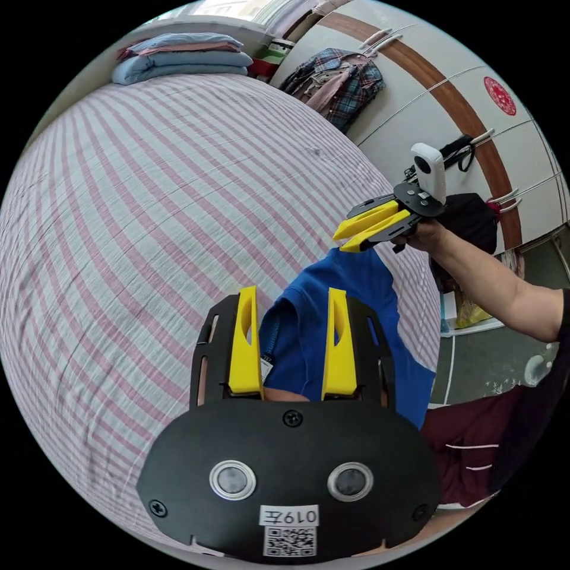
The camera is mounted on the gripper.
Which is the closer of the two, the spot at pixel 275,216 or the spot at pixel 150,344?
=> spot at pixel 150,344
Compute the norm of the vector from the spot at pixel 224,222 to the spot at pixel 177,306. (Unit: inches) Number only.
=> 5.0
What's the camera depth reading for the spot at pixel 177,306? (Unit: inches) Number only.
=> 6.3
